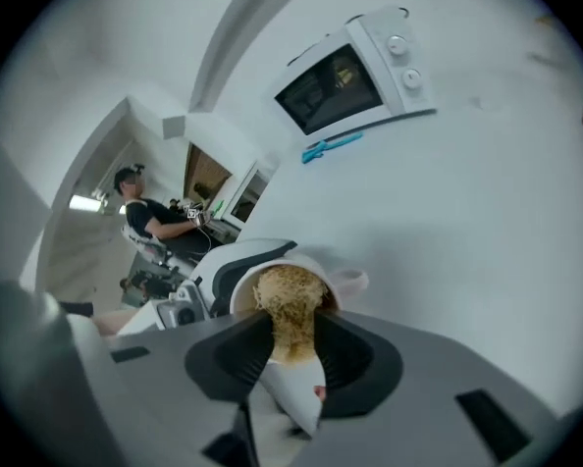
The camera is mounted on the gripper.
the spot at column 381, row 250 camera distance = 7.2 in
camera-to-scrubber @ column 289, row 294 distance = 4.0 in
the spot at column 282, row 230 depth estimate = 14.6 in
